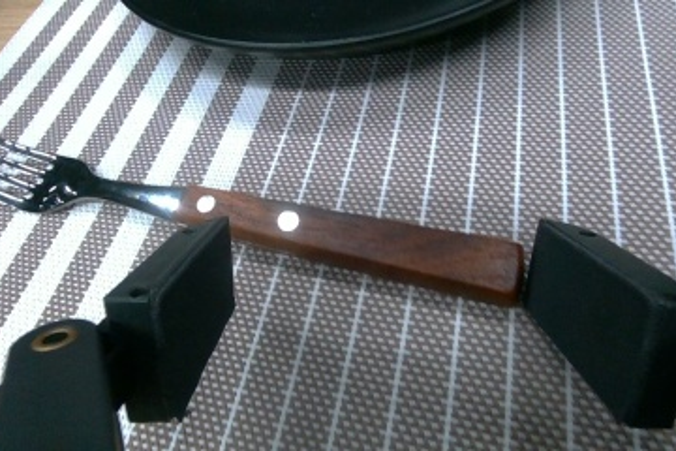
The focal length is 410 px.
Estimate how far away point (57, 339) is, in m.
0.06
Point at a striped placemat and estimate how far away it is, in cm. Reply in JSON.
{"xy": [556, 115], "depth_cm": 12.8}
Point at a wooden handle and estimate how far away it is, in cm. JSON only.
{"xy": [451, 262], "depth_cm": 10.1}
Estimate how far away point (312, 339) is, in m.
0.11
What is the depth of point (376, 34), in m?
0.12
